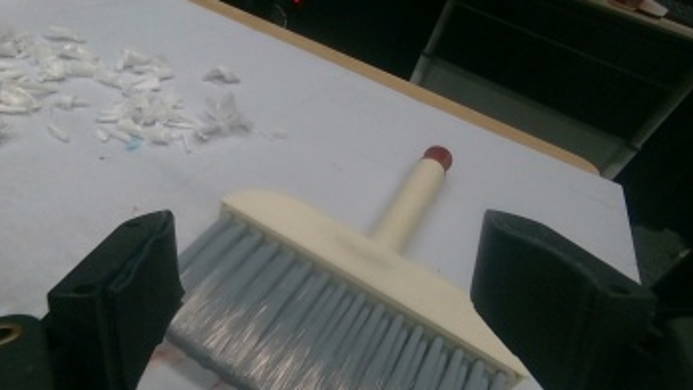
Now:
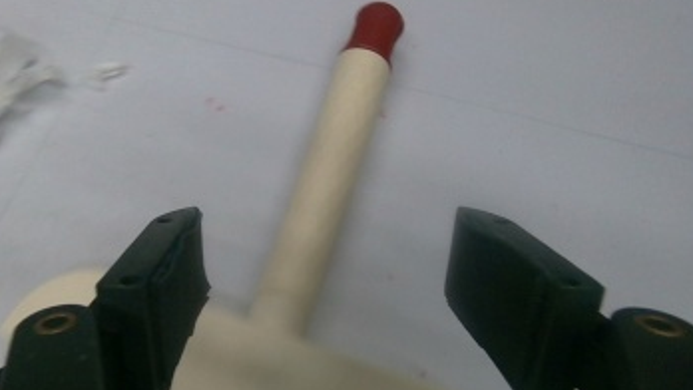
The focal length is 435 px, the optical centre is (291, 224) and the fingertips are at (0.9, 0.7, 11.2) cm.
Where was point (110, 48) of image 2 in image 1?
[279, 126]
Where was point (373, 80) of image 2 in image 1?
[437, 177]
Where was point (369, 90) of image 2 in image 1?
[434, 181]
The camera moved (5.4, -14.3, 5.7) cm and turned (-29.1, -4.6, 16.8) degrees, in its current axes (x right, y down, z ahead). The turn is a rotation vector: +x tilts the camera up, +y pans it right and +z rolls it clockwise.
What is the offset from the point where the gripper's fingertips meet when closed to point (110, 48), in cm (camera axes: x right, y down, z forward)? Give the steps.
In image 1: (279, 126)
Lens distortion: small
Without the rotation = (279, 126) rotated by (29.1, 4.6, -16.8) degrees = (240, -155)
Disparity in y = -155 - 48 = -203 px
Pixels from centre = -155 - 224 = -379 px
Depth = (focal length * move down - pixels from centre * move ahead) / disparity = (435 * (-14.3) - (-379) * 5.7) / (-203) = (-6220.5 - (-2160.3)) / (-203) = -4060.2 / (-203) = 20.0 cm
Right of the camera = (x - centre x) * depth / focal length = (110 - 291) * 20.0 / 435 = -8.3 cm
Down from the camera = (y - centre y) * depth / focal length = (48 - 224) * 20.0 / 435 = -8.1 cm
From the fingertips = (right, down, depth) - fingertips = (-8.3, -8.1, 20.0) - (0.9, 0.7, 11.2) = (-9.2, -8.8, 8.8) cm
Between the fingers? no
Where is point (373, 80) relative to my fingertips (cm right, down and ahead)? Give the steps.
In image 1: (437, 177)
Lens distortion: small
Without the rotation = (437, 177) rotated by (29.1, 4.6, -16.8) degrees = (456, -152)
Disparity in y = -152 - 80 = -232 px
Pixels from centre = -152 - 224 = -376 px
Depth = (focal length * move down - pixels from centre * move ahead) / disparity = (435 * (-14.3) - (-376) * 5.7) / (-232) = (-6220.5 - (-2143.2)) / (-232) = -4077.3 / (-232) = 17.6 cm
Right of the camera = (x - centre x) * depth / focal length = (373 - 291) * 17.6 / 435 = 3.3 cm
Down from the camera = (y - centre y) * depth / focal length = (80 - 224) * 17.6 / 435 = -5.8 cm
From the fingertips = (right, down, depth) - fingertips = (3.3, -5.8, 17.6) - (0.9, 0.7, 11.2) = (2.4, -6.5, 6.4) cm
Between the fingers? no
